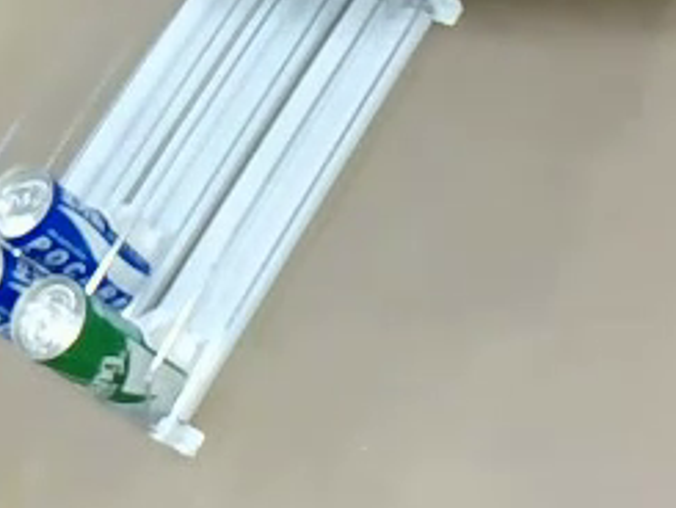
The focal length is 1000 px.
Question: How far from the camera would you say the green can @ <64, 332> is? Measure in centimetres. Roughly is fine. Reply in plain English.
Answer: Relative to the camera, the green can @ <64, 332> sits at a depth of 56cm.

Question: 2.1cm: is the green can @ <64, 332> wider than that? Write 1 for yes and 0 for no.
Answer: 1

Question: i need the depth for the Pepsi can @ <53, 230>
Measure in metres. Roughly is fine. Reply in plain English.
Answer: The camera is separated from the Pepsi can @ <53, 230> by 0.61m.

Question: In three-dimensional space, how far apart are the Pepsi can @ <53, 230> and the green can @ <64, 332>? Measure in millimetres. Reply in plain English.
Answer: Going straight from the Pepsi can @ <53, 230> to the green can @ <64, 332> covers 84mm.

